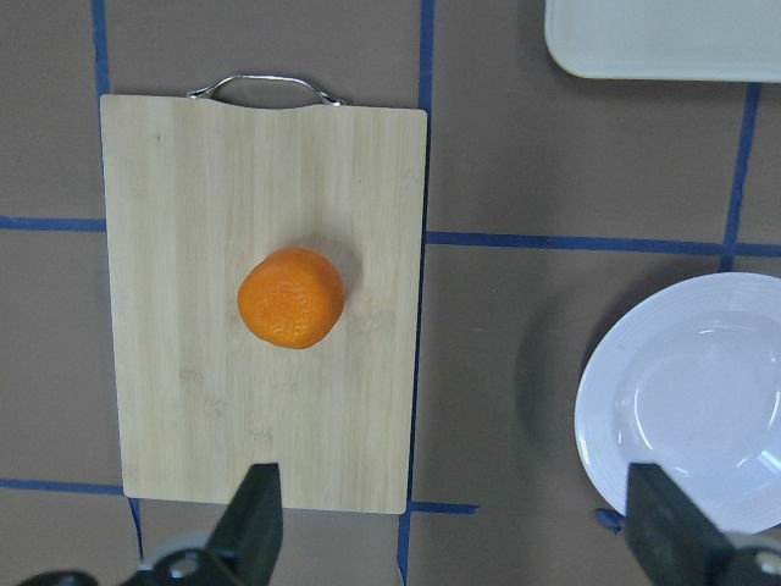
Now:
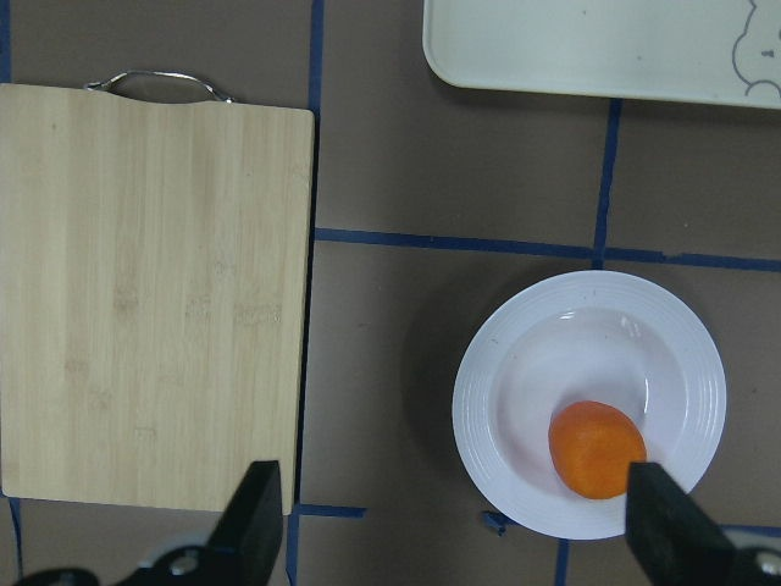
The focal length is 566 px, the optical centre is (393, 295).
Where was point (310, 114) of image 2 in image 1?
[423, 113]
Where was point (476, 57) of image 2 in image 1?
[603, 43]
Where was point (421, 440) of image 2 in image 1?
[534, 441]
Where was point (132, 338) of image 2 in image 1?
[246, 348]
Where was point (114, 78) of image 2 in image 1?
[217, 84]
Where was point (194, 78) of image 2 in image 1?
[300, 81]
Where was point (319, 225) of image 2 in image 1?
[430, 228]
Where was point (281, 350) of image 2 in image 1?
[394, 358]
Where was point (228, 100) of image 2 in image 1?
[337, 103]
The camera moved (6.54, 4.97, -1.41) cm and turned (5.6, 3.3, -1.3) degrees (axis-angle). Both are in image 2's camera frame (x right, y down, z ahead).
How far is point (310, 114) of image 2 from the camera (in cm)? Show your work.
Same point in image 1: (423, 113)
Lens distortion: small
Without the rotation = (423, 113) rotated by (-5.6, -3.3, 1.3) degrees = (393, 173)
Disparity in x = 393 - 310 = 83 px
Pixels from centre = 393 - 393 = 0 px
Depth = (focal length * move right - pixels from centre * move ahead) / disparity = (566 * 6.54 - 0 * (-1.41)) / 83 = (3701.64 - 0) / 83 = 3701.64 / 83 = 44.6 cm
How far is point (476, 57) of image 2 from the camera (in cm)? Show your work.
Same point in image 1: (603, 43)
Lens distortion: small
Without the rotation = (603, 43) rotated by (-5.6, -3.3, 1.3) degrees = (564, 115)
Disparity in x = 564 - 476 = 88 px
Pixels from centre = 564 - 393 = 171 px
Depth = (focal length * move right - pixels from centre * move ahead) / disparity = (566 * 6.54 - 171 * (-1.41)) / 88 = (3701.64 - (-241.11)) / 88 = 3942.75 / 88 = 44.8 cm
